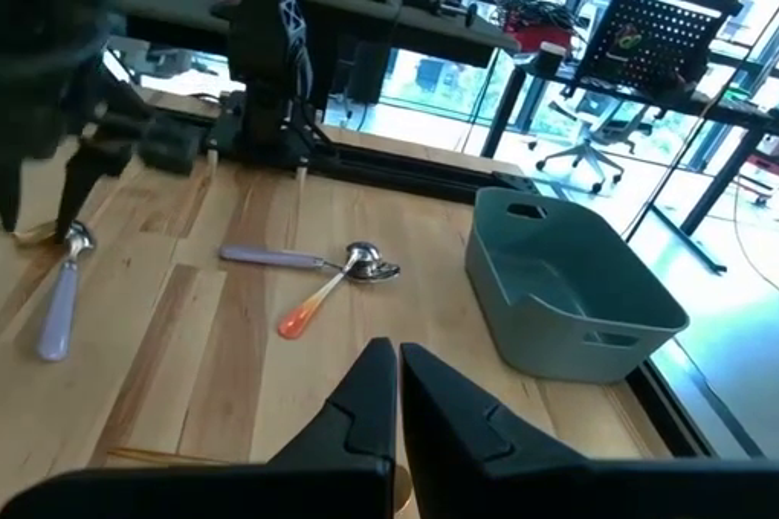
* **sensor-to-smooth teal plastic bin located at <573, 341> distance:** 38 cm
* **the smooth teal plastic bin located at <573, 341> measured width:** 22 cm
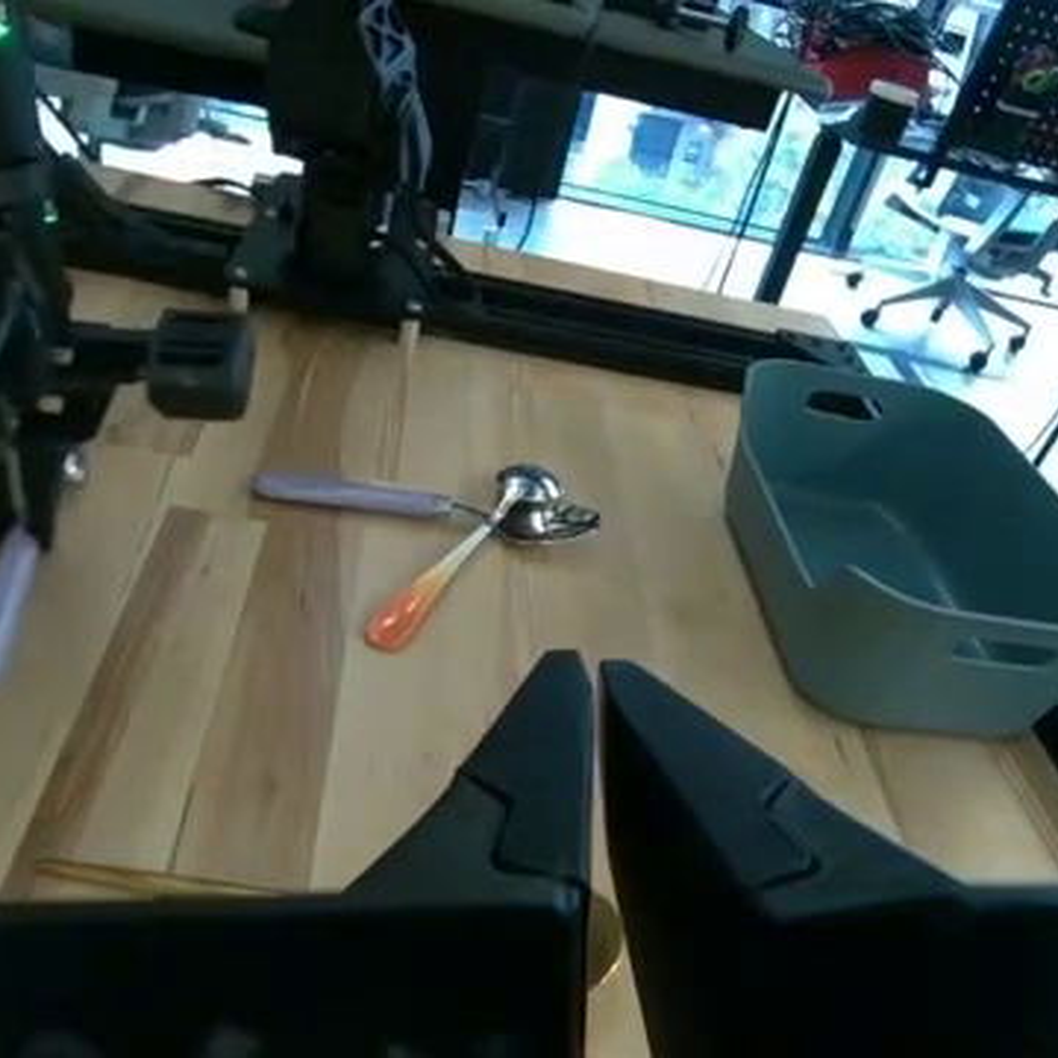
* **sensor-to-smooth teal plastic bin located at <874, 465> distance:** 55 cm
